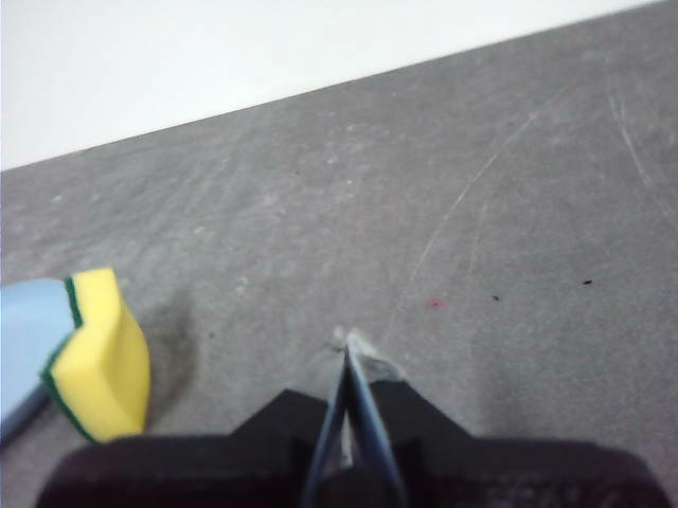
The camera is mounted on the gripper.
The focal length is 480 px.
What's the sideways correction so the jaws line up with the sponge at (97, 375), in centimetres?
13.2 cm to the left.
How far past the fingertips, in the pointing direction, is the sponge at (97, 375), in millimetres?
100 mm.
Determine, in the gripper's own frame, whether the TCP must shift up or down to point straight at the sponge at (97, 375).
Down.
